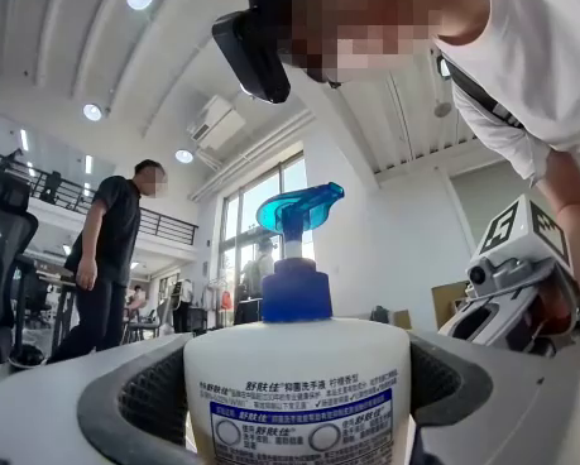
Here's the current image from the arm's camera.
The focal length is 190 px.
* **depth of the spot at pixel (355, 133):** 215 cm
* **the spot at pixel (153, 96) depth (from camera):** 432 cm
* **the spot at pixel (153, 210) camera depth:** 560 cm
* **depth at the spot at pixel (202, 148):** 532 cm
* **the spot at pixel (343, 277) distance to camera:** 292 cm
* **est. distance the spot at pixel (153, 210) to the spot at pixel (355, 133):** 638 cm
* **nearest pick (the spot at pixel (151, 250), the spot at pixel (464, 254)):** The spot at pixel (464, 254)
